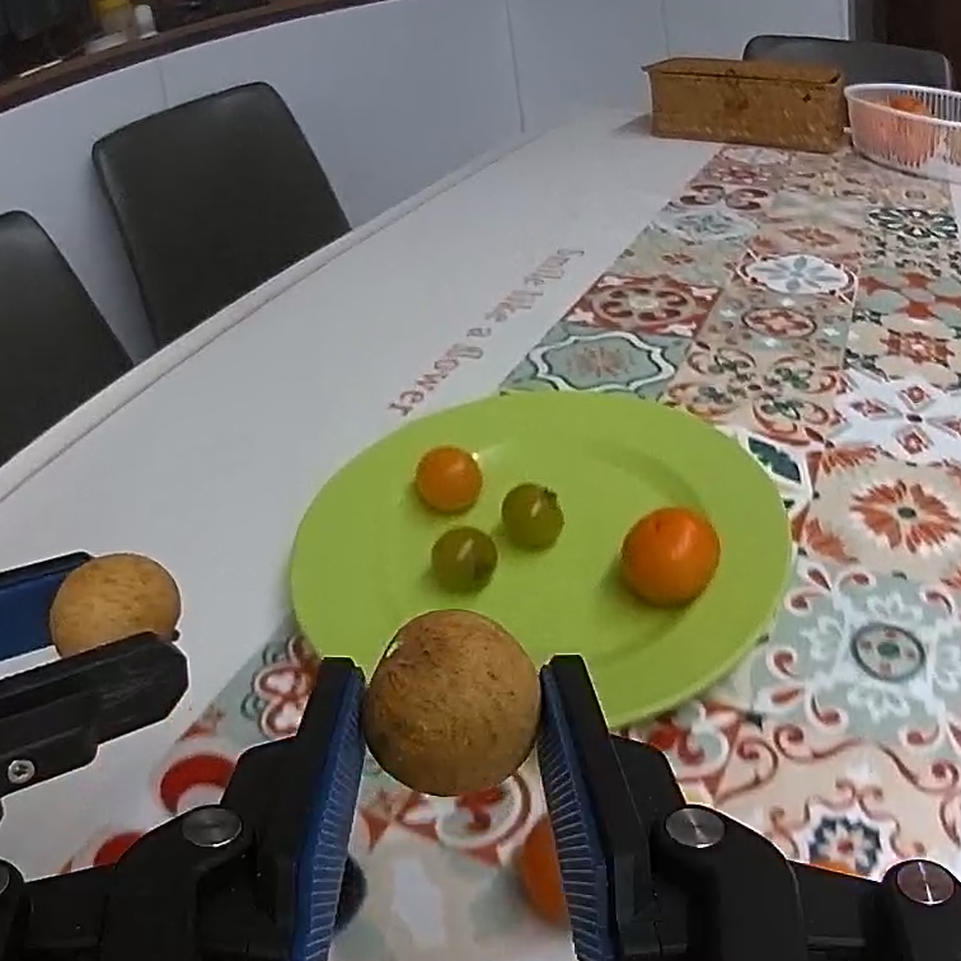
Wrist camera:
Query: What's the small orange fruit at [675, 547]'s width? In millimeters, please. A rough figure will do.
Result: approx. 40mm
Query: Which sits in front relative to the camera, the green plate or the small orange fruit at [675, 547]?
Result: the small orange fruit
